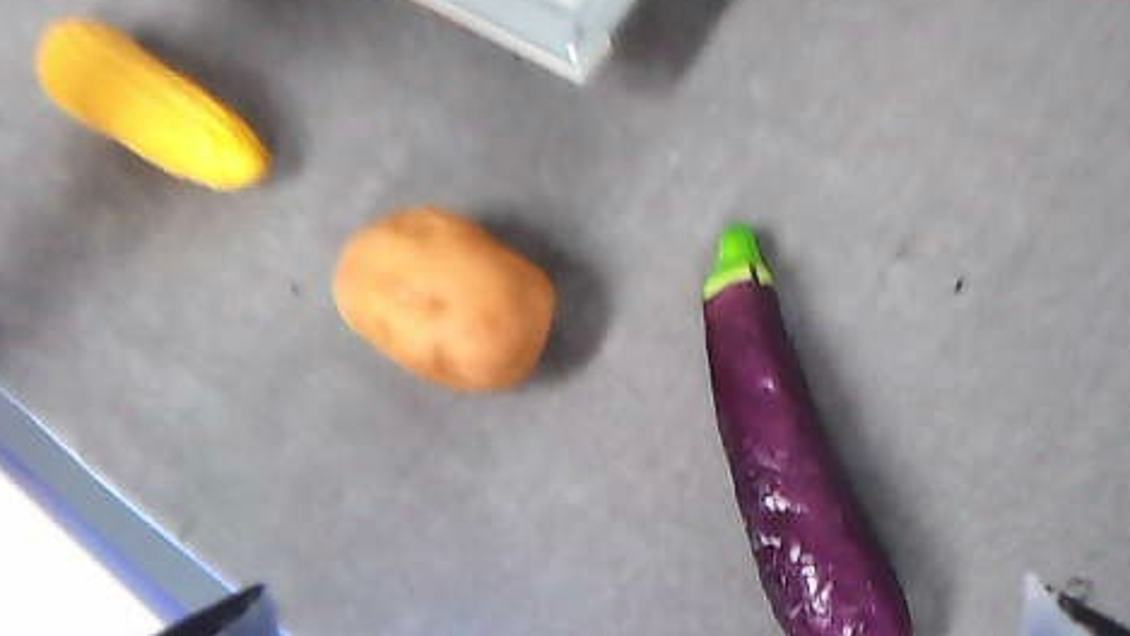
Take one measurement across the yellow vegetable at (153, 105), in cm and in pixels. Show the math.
Actual span ≈ 4.0 cm
Edge pixels: (125, 146), (177, 71)
Span in pixels = √((177 − 125)² + (146 − 71)²) = 91 px
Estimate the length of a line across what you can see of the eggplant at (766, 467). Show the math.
Actual span ≈ 3.4 cm
Edge pixels: (734, 481), (827, 442)
Span in pixels = √((827 − 734)² + (481 − 442)²) = 101 px
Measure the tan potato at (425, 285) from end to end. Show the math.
Actual span ≈ 8.5 cm
Edge pixels: (353, 237), (537, 360)
Span in pixels = √((537 − 353)² + (360 − 237)²) = 221 px
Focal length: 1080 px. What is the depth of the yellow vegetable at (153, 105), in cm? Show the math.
Depth = focal length × actual span / span in pixels = 1080 × 4.0 / 91 = 47.5 cm
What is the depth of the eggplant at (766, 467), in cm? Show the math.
Depth = focal length × actual span / span in pixels = 1080 × 3.4 / 101 = 36.4 cm
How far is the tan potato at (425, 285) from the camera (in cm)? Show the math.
Depth = focal length × actual span / span in pixels = 1080 × 8.5 / 221 = 41.5 cm
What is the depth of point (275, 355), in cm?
46.8
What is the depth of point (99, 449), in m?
0.483
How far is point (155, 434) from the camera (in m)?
0.476
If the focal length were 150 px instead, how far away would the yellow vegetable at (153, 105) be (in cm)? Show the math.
Depth = focal length × actual span / span in pixels = 150 × 4.0 / 91 = 6.6 cm
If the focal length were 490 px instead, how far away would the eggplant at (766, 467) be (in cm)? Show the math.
Depth = focal length × actual span / span in pixels = 490 × 3.4 / 101 = 16.5 cm
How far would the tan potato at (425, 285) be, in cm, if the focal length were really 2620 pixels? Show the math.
Depth = focal length × actual span / span in pixels = 2620 × 8.5 / 221 = 100.8 cm
